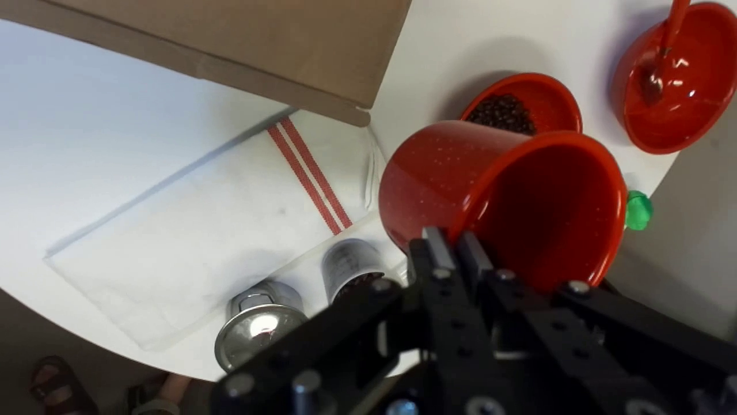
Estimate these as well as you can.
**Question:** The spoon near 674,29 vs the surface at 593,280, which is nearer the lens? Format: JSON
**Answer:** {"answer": "surface at 593,280"}

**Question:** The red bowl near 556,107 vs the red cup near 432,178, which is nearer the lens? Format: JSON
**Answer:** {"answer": "red cup"}

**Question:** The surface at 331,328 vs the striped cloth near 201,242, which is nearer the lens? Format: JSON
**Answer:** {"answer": "surface at 331,328"}

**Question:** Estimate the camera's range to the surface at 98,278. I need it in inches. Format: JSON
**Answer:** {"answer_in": 16.7}

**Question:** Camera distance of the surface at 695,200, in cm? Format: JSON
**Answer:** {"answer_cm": 111.6}

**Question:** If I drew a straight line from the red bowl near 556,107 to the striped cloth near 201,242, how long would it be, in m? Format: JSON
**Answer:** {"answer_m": 0.398}

